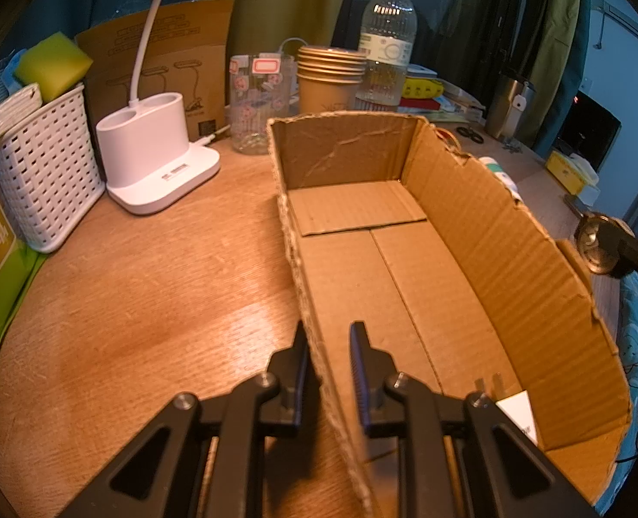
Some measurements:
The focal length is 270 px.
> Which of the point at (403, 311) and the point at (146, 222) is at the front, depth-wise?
the point at (403, 311)
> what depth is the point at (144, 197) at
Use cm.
17.8 cm
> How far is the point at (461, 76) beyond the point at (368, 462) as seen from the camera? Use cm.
74.7 cm
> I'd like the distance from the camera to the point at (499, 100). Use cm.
37.9 cm
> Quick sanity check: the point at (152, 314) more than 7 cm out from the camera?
yes
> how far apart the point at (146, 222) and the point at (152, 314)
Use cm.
8.6 cm
